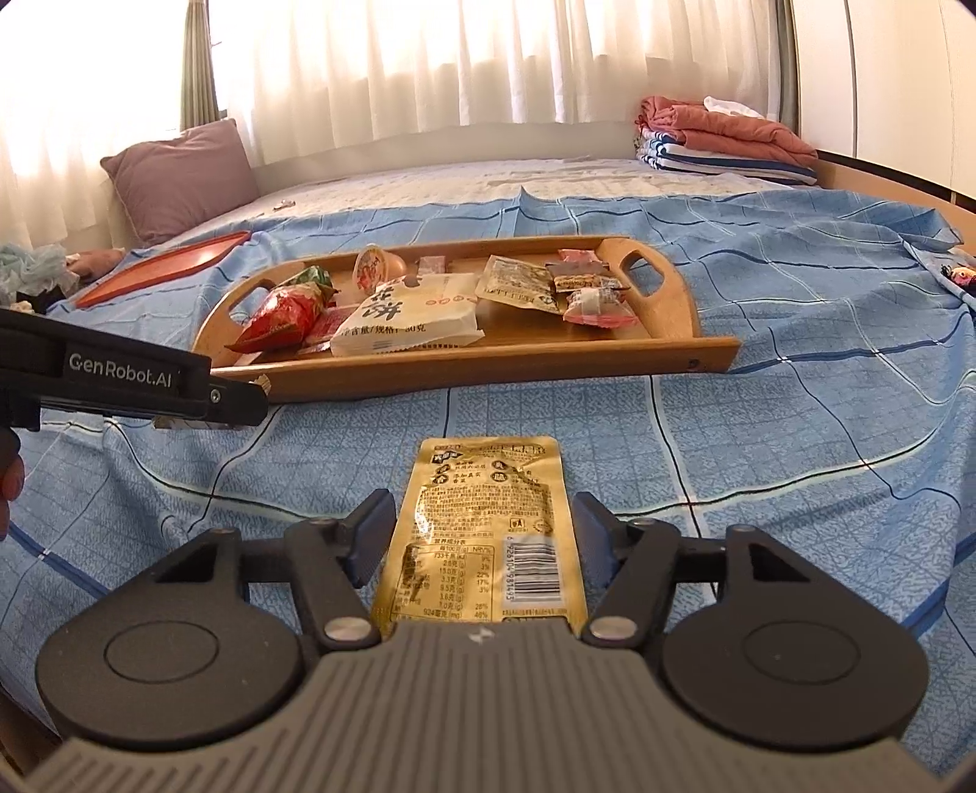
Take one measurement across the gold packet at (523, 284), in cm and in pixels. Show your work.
Actual span ≈ 5.5 cm
Opposite edges: (481, 274), (553, 292)
Span in the image = √((553 − 481)² + (292 − 274)²) = 74 px
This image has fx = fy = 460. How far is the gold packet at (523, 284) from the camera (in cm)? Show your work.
Depth = focal length × actual span ÷ span in the image = 460 × 5.5 ÷ 74 = 34.2 cm
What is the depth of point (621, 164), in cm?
130.6
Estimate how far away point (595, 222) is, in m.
0.567
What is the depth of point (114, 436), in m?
0.213
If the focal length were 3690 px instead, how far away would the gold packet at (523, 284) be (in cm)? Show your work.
Depth = focal length × actual span ÷ span in the image = 3690 × 5.5 ÷ 74 = 274.3 cm
